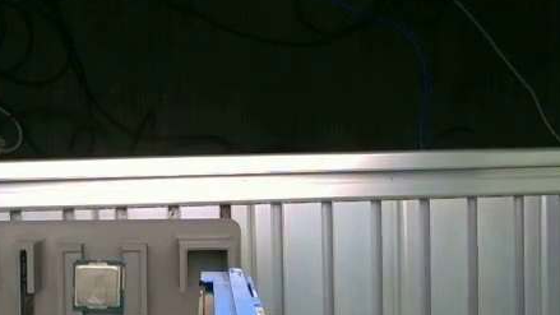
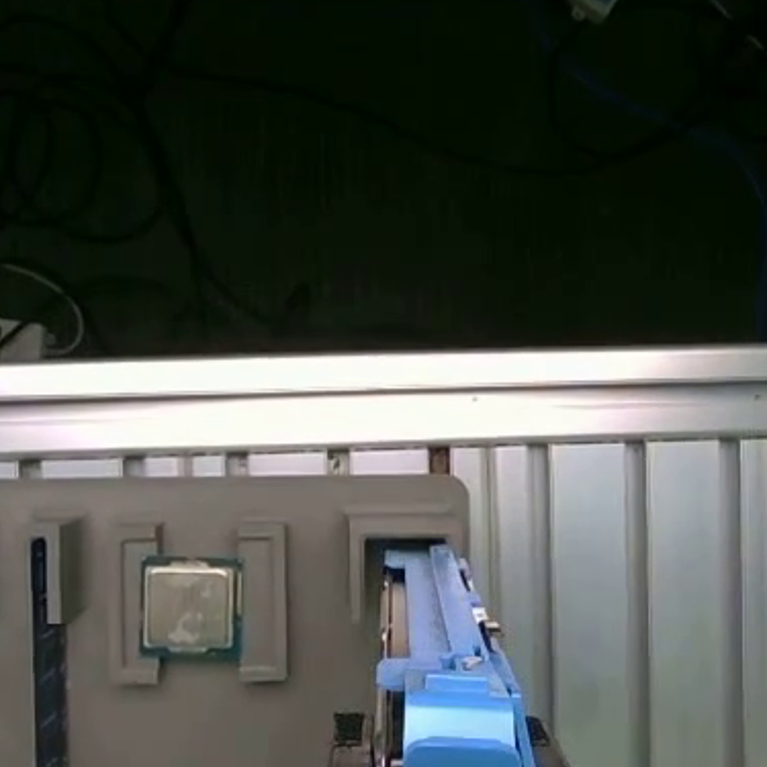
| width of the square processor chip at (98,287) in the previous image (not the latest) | 3.6 cm |
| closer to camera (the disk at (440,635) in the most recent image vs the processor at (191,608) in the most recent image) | the disk |
